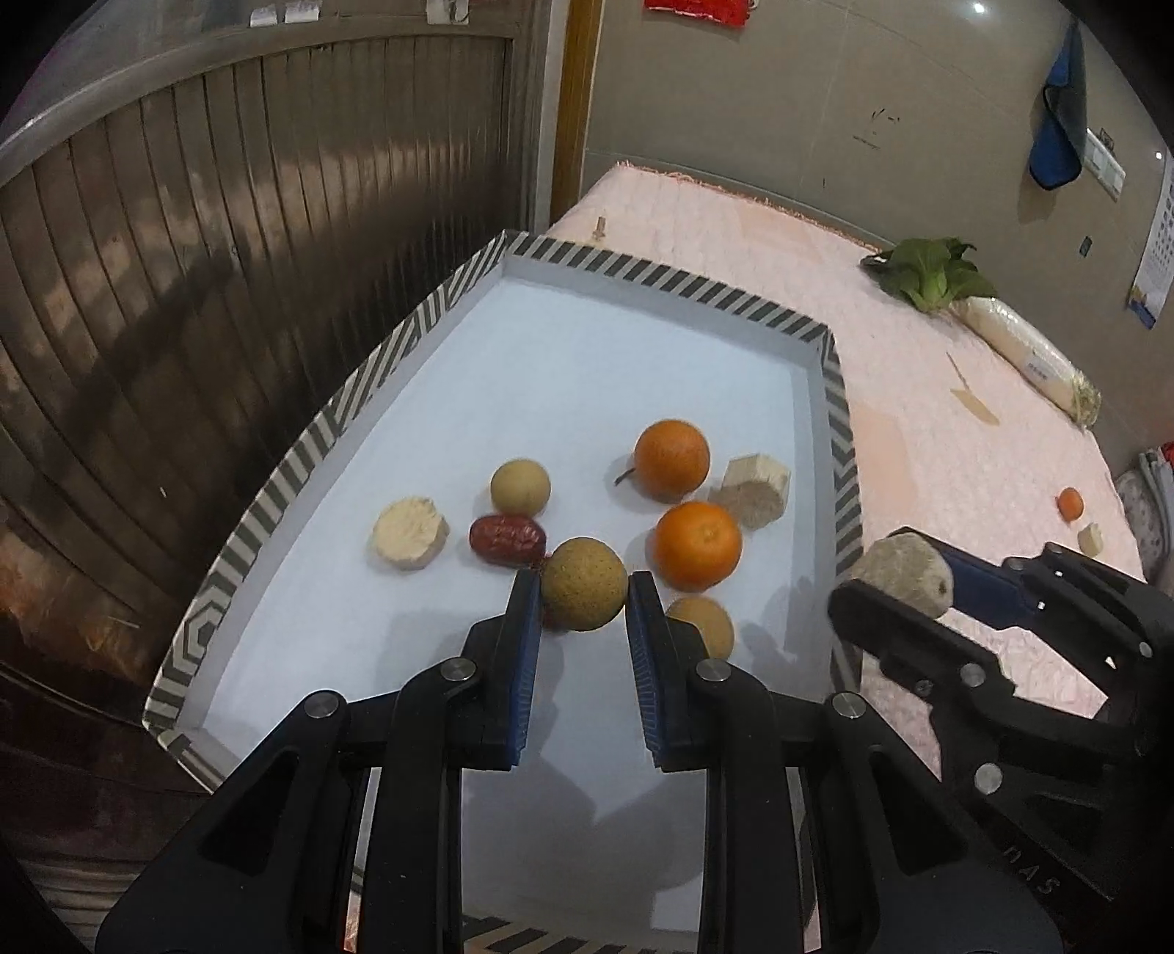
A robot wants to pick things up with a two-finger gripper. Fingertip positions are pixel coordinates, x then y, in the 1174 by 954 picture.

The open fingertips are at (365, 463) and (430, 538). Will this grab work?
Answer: No

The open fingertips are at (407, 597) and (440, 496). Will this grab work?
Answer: Yes

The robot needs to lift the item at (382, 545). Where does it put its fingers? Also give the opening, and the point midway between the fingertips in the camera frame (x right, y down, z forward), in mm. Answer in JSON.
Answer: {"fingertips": [[374, 623], [437, 468]], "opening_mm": 73, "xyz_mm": [-69, 24, 169]}

